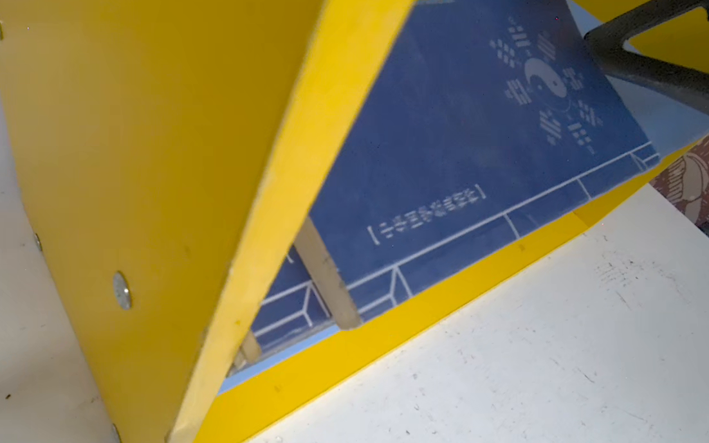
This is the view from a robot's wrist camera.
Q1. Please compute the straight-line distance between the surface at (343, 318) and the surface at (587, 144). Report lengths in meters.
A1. 0.143 meters

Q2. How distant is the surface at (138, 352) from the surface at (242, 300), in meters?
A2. 0.069 meters

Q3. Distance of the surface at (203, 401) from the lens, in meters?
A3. 0.109 meters

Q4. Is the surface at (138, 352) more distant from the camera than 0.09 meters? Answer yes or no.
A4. Yes

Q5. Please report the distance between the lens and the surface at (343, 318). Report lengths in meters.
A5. 0.116 meters

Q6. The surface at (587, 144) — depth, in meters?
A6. 0.209 meters

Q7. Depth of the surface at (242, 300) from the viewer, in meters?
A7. 0.076 meters

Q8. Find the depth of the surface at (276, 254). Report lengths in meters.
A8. 0.071 meters

